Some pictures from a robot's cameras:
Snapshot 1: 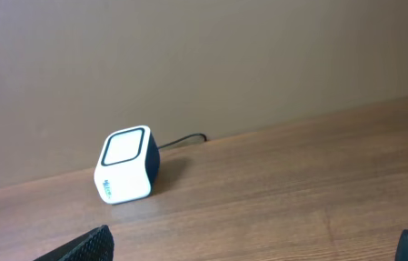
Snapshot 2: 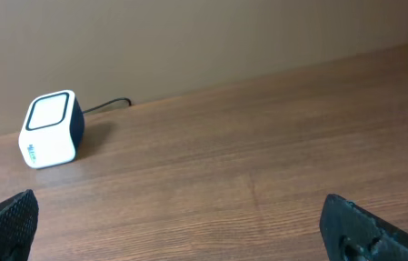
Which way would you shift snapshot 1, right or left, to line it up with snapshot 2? Left.
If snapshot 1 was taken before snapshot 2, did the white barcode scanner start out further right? Yes.
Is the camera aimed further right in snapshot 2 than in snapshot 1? Yes.
